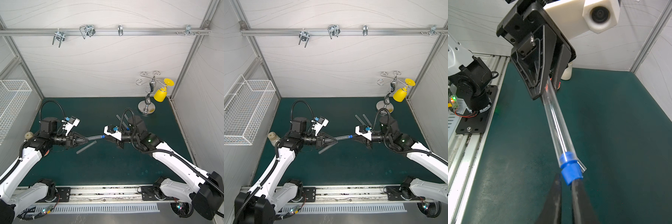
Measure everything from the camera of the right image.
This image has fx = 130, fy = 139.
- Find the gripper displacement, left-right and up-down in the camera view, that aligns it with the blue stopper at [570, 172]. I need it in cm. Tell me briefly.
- Shift it 0.3 centimetres to the right and 1.1 centimetres up.
